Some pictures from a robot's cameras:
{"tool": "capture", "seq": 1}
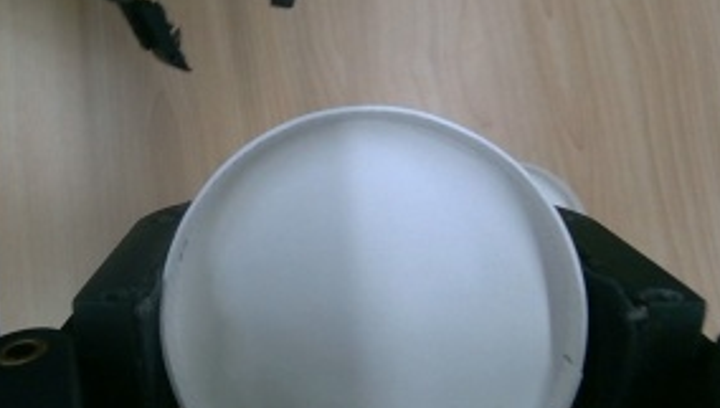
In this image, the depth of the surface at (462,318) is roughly 8.0 centimetres.
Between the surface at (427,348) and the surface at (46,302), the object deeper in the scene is the surface at (46,302).
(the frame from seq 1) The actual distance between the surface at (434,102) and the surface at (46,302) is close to 30.0 centimetres.
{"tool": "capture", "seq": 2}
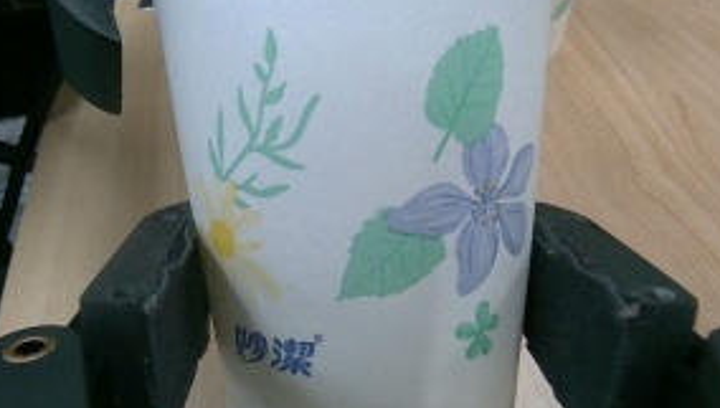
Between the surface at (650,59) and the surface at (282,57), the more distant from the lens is the surface at (650,59).
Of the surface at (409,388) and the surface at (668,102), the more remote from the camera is the surface at (668,102).
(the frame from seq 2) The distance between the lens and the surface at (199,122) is 7.6 centimetres.
